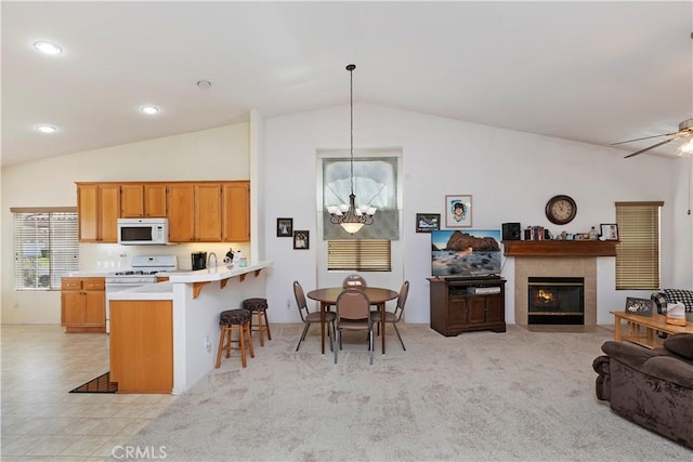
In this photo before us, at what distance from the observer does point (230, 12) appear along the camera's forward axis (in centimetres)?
282

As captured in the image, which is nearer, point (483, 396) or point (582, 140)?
point (483, 396)

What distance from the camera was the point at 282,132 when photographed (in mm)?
5688

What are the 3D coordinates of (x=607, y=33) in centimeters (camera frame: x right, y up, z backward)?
(217, 165, -279)

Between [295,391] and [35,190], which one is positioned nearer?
[295,391]

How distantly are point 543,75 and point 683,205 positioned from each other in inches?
144

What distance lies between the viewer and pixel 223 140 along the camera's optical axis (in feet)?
18.7

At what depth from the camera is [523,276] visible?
5500 millimetres

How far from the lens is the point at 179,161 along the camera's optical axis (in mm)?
5703

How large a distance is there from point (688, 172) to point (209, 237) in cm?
746

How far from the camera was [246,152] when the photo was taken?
224 inches

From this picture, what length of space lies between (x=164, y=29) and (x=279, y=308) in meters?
4.14

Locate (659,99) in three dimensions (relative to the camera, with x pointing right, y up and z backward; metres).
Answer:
(3.42, 1.44, -3.66)

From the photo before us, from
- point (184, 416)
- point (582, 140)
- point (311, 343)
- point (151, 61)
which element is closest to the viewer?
point (184, 416)

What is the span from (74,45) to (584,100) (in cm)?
533

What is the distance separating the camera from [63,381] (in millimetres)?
3373

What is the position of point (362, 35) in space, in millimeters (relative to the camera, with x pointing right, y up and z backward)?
(160, 1994, -3410)

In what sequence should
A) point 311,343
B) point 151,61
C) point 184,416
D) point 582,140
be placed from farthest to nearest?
1. point 582,140
2. point 311,343
3. point 151,61
4. point 184,416

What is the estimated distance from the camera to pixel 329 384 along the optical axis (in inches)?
127

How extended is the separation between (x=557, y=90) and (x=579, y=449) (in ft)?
12.0

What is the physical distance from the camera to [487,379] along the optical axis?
3.33 metres

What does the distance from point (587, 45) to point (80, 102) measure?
540cm

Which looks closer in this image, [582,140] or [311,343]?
[311,343]
